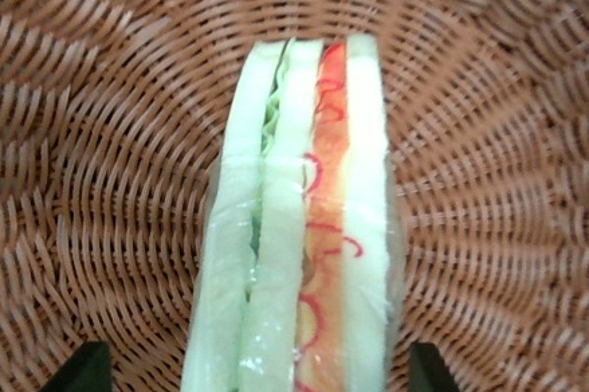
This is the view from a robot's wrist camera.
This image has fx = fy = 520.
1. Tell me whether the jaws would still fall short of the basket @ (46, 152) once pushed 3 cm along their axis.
Yep
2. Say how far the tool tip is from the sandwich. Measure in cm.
About 4.4 cm
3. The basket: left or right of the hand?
Left
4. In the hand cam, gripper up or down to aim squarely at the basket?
Up
